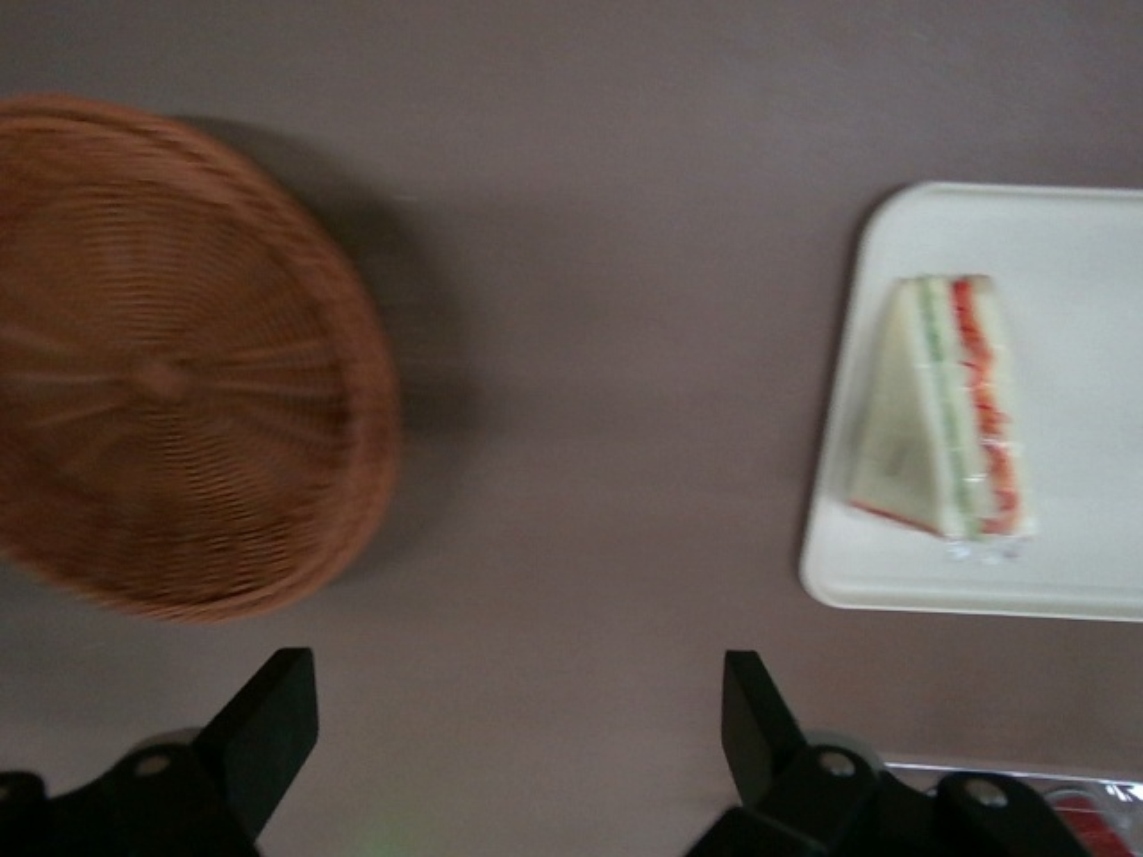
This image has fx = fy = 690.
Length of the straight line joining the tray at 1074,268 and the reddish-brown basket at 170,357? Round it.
Best guess: 51 centimeters.
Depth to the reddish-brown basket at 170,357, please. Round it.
About 40 centimeters.
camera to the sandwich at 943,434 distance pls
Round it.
Its depth is about 33 centimeters.
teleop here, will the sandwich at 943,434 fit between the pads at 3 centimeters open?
No.
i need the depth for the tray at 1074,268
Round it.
Maybe 38 centimeters.
